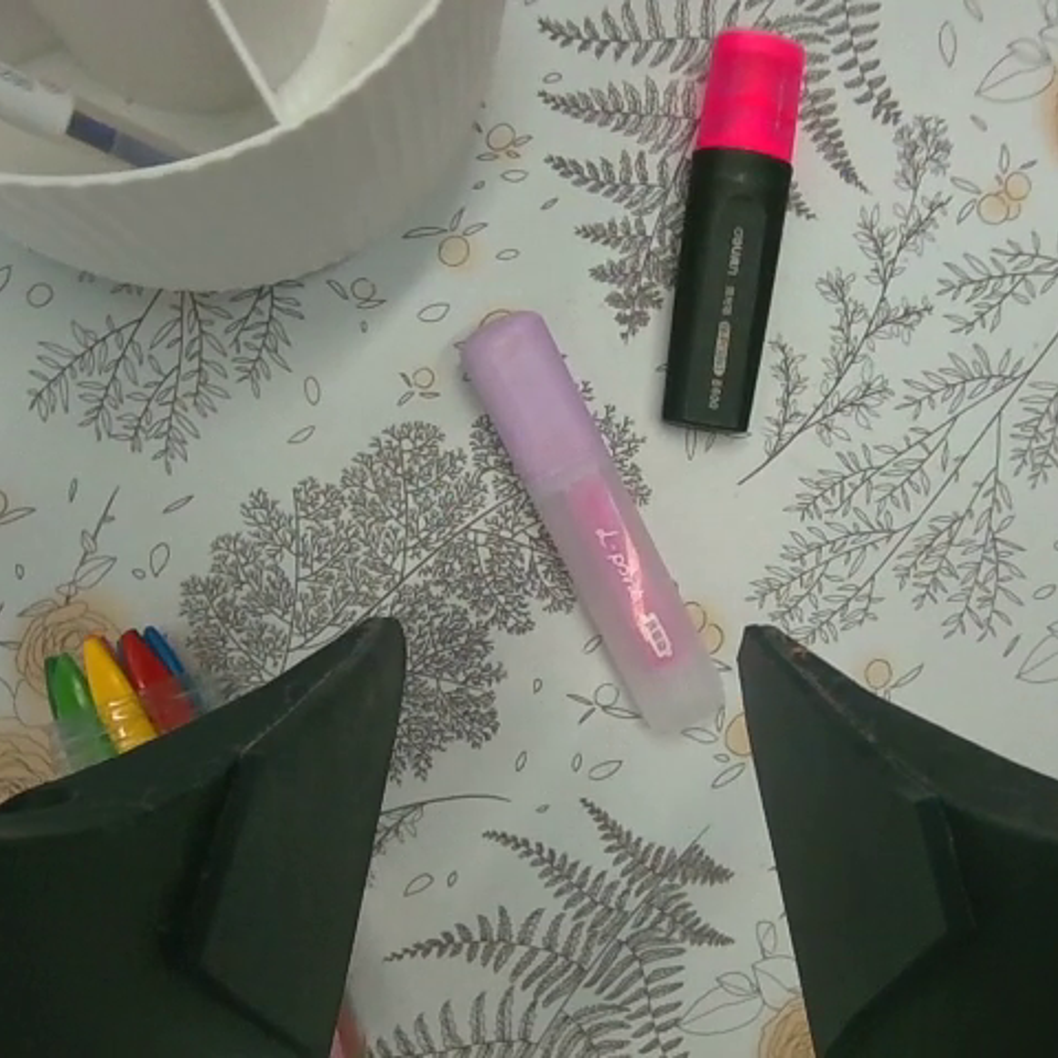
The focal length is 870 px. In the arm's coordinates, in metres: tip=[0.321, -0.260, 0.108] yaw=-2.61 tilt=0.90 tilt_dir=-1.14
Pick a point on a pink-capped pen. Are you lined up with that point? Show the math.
Pink-capped pen: at (547, 430)
Where the gripper would land if lowered straight down: (532, 608)
Gap right in the image: about 0.002 m
Gap up in the image: about 0.046 m
Image right, in the arm's axes = (cos(yaw), sin(yaw)) = (cos(-2.61), sin(-2.61)) = (-0.862, -0.507)
Image up, in the arm's axes = (-sin(yaw), cos(yaw)) = (0.507, -0.862)
Move = gap right * image right + gap up * image up = 0.002 * (-0.862, -0.507) + 0.046 * (0.507, -0.862) = (0.022, -0.041) m
New position = tip + move = (0.321, -0.260) + (0.022, -0.041) = (0.343, -0.301) m
Distance to move = sqrt(0.022^2 + (-0.041)^2) = 0.047 m
Lined up (within 0.02 m)? 0.047 >= 0.02, so no
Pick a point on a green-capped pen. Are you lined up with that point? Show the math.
Green-capped pen: at (69, 693)
Where the gripper would land if lowered straight down: (532, 608)
Gap right in the image: about -0.107 m
Gap up in the image: about -0.016 m
Image right, in the arm's axes = (cos(yaw), sin(yaw)) = (cos(-2.61), sin(-2.61)) = (-0.862, -0.507)
Image up, in the arm's axes = (-sin(yaw), cos(yaw)) = (0.507, -0.862)
Move = gap right * image right + gap up * image up = -0.107 * (-0.862, -0.507) + (-0.016) * (0.507, -0.862) = (0.084, 0.068) m
New position = tip + move = (0.321, -0.260) + (0.084, 0.068) = (0.405, -0.192) m
Distance to move = sqrt(0.084^2 + 0.068^2) = 0.108 m
Lined up (within 0.02 m)? 0.108 >= 0.02, so no
